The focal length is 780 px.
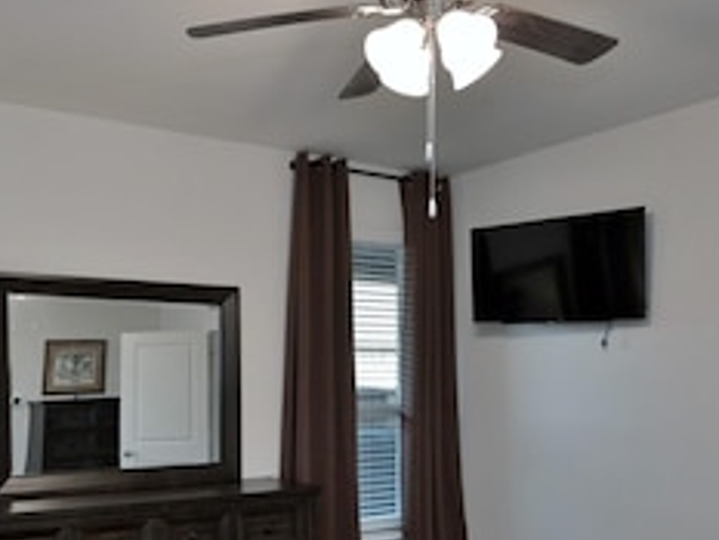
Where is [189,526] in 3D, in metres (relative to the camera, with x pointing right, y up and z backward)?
(-0.74, -1.10, -3.16)

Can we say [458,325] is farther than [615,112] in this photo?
Yes

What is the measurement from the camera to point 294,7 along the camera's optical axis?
263 cm

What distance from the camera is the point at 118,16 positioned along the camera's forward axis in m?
2.63

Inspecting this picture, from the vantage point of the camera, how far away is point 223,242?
154 inches

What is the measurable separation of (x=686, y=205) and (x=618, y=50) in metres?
0.97

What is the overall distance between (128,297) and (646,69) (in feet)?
7.56

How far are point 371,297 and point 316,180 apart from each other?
0.75 meters

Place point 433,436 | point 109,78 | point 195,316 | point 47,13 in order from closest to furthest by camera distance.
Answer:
point 47,13 → point 109,78 → point 195,316 → point 433,436

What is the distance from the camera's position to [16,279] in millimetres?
3181

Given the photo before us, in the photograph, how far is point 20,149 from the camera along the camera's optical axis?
331 centimetres

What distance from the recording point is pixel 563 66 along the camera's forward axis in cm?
329

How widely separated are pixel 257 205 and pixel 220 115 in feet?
1.94

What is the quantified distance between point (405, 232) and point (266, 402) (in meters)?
1.32

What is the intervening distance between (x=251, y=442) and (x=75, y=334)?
3.50 feet

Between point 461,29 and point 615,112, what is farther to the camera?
point 615,112

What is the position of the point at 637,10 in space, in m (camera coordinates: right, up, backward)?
(0.85, 0.80, -2.89)

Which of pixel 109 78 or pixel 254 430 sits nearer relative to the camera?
pixel 109 78

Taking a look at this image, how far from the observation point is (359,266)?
451 cm

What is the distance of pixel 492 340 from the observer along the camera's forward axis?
4.57m

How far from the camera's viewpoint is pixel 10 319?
3.16m

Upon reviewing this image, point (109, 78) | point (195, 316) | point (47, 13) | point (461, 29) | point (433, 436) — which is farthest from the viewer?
point (433, 436)

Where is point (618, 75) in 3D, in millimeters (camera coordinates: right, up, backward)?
(960, 717, -3455)
